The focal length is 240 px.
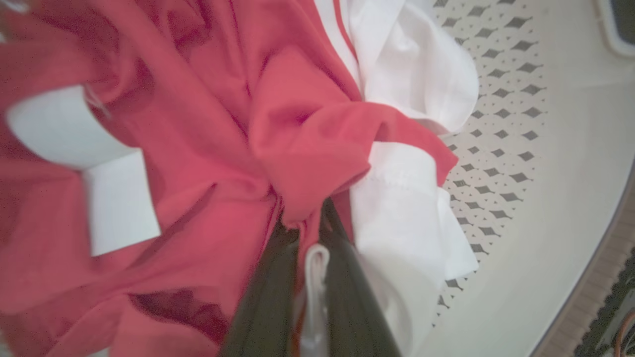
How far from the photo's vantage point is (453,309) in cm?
13.1

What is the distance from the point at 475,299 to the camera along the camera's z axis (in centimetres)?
12.9
